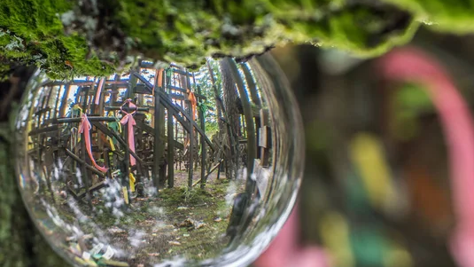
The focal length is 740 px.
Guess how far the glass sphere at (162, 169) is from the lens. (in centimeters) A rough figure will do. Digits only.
21
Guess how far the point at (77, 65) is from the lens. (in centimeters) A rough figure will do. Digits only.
20
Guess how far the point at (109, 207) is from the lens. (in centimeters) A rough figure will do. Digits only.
21
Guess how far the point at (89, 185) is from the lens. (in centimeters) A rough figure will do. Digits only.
21
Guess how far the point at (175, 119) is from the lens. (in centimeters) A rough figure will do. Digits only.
21
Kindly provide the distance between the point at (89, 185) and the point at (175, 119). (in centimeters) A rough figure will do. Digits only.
3
